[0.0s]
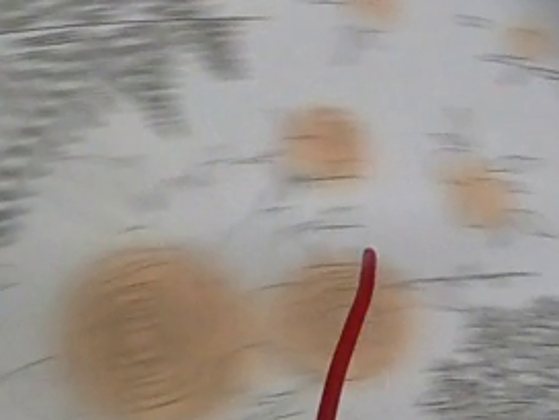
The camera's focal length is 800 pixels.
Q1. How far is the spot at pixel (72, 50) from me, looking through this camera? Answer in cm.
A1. Approximately 18.4 cm

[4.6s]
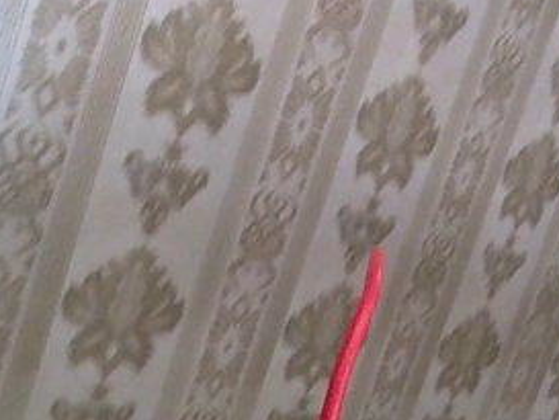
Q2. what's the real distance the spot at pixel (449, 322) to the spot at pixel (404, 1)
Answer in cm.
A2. Approximately 23.1 cm

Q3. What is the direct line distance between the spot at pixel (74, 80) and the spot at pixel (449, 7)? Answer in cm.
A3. Approximately 23.5 cm

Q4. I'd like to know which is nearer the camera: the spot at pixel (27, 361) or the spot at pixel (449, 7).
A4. The spot at pixel (27, 361)

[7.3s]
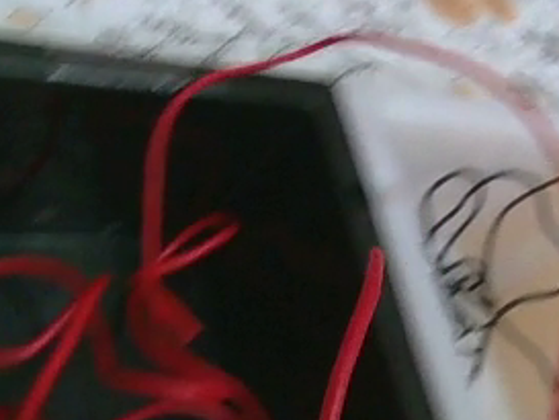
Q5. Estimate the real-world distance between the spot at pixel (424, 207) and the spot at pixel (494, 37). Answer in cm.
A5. Approximately 19.5 cm

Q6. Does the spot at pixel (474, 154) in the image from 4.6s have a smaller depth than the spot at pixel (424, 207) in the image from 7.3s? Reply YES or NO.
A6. NO

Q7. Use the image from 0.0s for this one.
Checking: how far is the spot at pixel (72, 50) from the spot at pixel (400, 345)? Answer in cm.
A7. Approximately 9.9 cm

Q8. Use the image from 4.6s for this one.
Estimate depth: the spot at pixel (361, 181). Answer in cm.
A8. Approximately 48.2 cm

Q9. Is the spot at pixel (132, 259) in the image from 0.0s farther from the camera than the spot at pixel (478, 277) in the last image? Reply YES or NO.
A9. NO

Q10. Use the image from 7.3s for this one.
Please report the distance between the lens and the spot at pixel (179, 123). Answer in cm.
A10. Approximately 18.7 cm

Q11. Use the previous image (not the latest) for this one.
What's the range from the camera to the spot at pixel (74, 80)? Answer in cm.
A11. Approximately 37.0 cm

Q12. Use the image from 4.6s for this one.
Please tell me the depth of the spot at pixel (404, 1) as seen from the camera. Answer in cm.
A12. Approximately 46.1 cm

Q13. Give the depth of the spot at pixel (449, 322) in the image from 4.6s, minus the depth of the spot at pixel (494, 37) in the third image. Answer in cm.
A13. 14.1 cm

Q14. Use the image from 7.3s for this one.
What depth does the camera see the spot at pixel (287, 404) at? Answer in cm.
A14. Approximately 20.4 cm

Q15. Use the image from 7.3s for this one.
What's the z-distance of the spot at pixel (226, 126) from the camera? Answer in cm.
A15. Approximately 19.8 cm

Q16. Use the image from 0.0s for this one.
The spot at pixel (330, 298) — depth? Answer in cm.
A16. Approximately 17.6 cm

